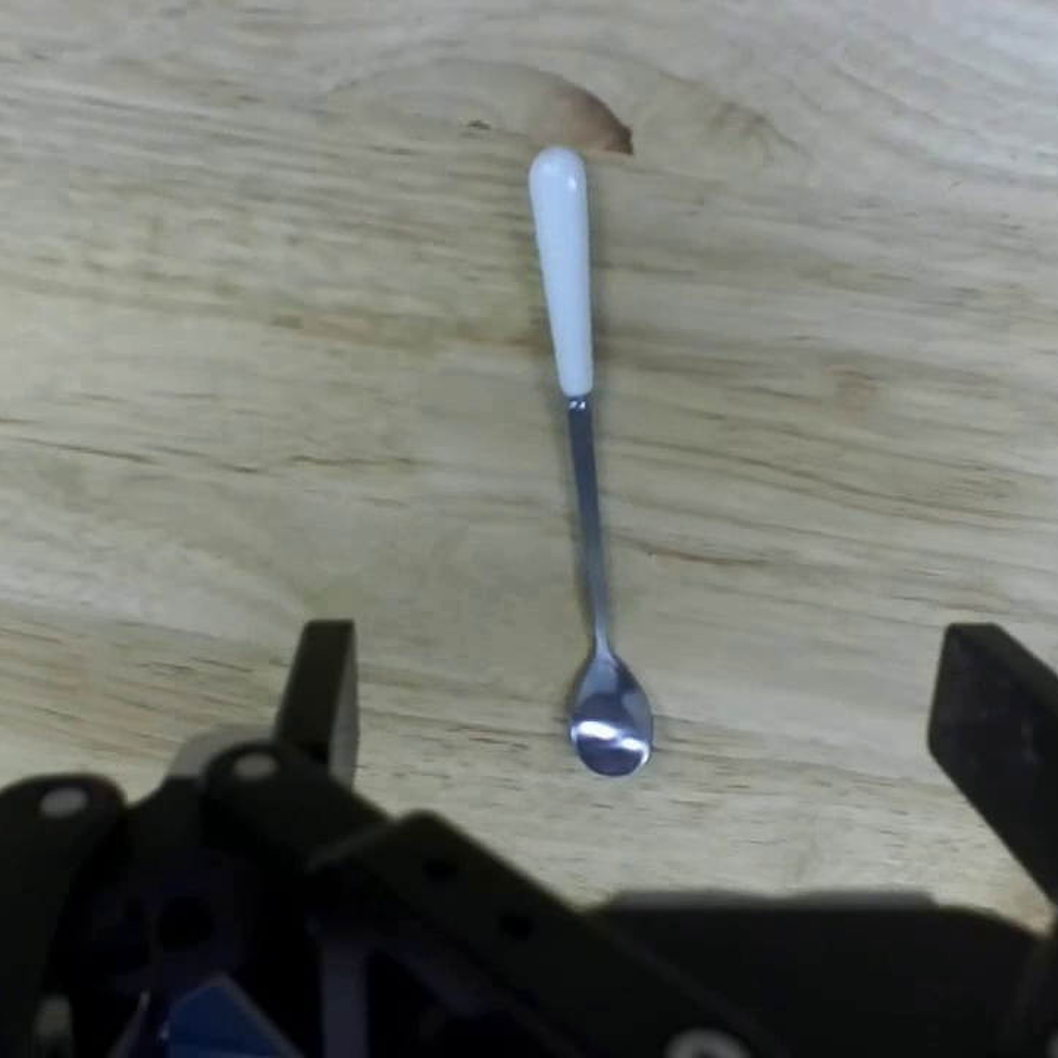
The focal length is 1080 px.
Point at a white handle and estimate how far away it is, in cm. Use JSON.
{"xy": [559, 181], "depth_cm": 25.6}
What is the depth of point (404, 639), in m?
0.315
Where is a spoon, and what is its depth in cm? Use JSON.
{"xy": [612, 717], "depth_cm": 31.0}
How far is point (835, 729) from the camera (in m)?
0.319
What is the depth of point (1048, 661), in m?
0.306
